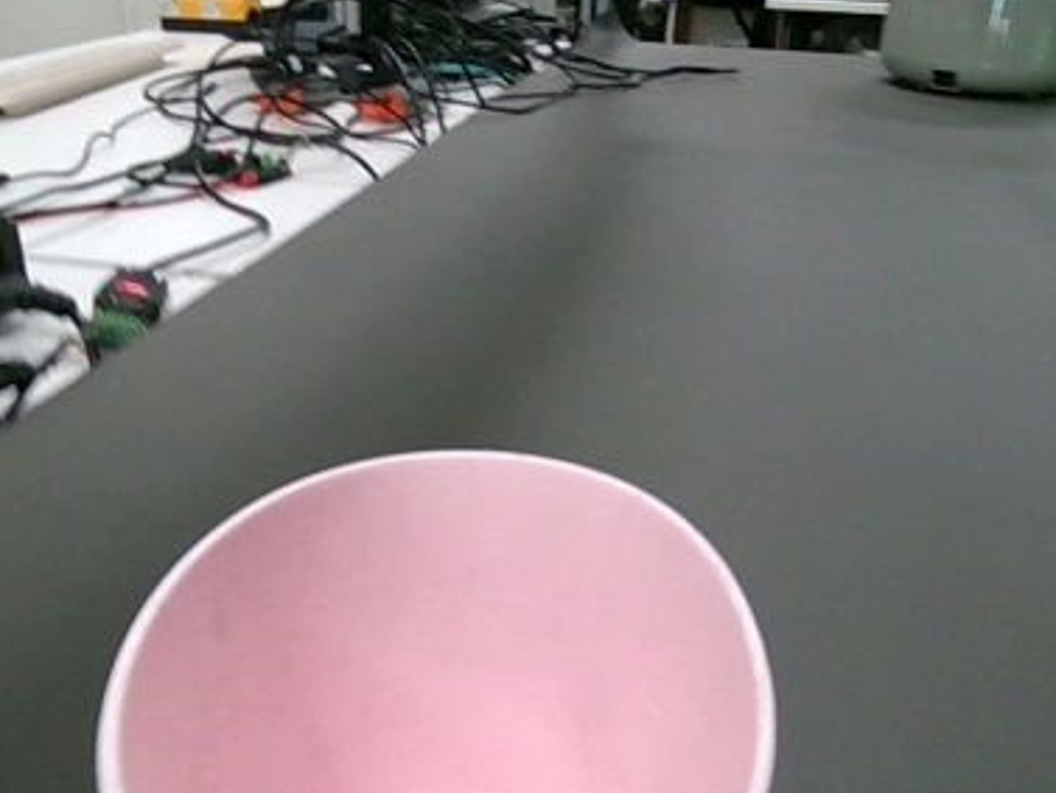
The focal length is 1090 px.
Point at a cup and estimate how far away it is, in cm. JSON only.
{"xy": [438, 721], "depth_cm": 14.8}
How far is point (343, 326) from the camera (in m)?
0.59
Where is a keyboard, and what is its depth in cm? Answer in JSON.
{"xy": [60, 77], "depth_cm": 118.6}
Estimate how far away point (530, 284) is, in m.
0.65
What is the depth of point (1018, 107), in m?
1.23
